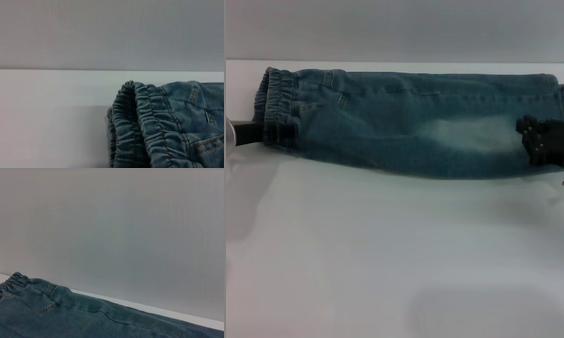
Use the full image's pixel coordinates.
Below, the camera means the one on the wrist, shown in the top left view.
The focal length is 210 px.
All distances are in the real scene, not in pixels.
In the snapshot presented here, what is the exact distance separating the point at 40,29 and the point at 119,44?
11.1cm

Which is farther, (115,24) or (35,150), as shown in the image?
(115,24)

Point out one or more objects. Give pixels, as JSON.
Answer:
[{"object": "gathered waist", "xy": [140, 122]}]

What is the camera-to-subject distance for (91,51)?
32.0 cm

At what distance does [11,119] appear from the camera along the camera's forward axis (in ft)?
0.866

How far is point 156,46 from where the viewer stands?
1.063ft

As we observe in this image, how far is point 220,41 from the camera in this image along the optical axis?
32.9 cm

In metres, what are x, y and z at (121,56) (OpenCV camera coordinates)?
(0.019, -0.046, 0.333)

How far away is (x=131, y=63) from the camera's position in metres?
0.344

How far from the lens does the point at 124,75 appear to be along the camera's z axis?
340mm

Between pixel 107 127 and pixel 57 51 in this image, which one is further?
pixel 57 51

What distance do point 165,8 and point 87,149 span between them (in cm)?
20.3

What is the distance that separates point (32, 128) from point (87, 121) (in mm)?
65

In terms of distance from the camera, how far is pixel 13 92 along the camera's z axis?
296 mm

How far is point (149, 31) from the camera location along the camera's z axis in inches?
11.98

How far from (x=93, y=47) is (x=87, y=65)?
3.6 cm

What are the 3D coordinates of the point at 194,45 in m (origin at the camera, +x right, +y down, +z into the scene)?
(0.129, -0.062, 0.330)

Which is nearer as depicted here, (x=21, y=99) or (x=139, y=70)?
(x=21, y=99)
